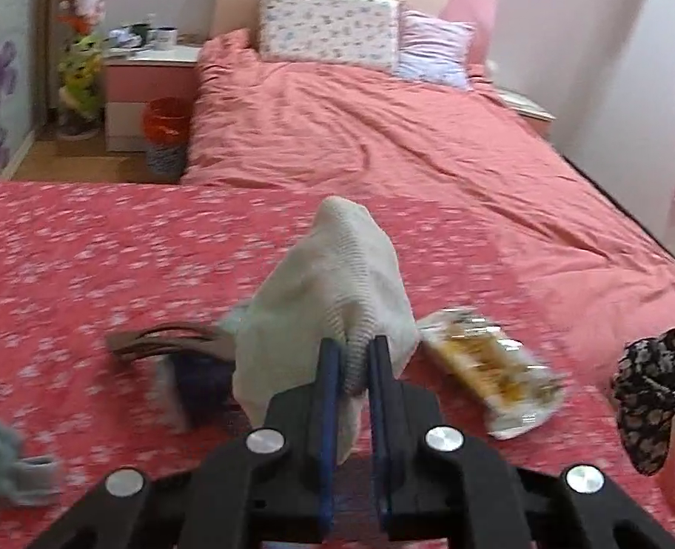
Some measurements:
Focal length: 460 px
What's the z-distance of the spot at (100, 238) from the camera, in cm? 37.6 cm
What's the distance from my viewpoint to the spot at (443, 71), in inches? 80.1 in
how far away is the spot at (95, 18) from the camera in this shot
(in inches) 62.3 in
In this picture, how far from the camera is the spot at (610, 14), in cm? 228.5 cm
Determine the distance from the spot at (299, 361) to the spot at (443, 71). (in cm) 222.9 cm
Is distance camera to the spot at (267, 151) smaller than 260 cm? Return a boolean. true
